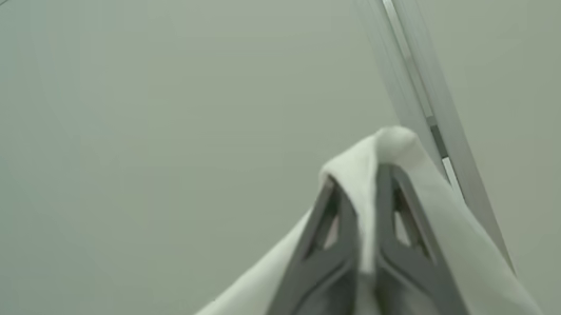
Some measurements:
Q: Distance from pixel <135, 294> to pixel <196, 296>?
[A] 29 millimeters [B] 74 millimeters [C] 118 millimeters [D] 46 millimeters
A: C
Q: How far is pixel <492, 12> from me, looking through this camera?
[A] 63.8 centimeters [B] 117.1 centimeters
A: A
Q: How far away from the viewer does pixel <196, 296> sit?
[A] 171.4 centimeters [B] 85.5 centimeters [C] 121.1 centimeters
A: B
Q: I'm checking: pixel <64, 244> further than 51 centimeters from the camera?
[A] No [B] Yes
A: B
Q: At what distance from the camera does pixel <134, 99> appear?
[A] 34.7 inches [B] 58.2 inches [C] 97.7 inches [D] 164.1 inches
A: A
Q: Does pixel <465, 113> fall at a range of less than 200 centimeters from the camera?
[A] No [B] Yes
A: B
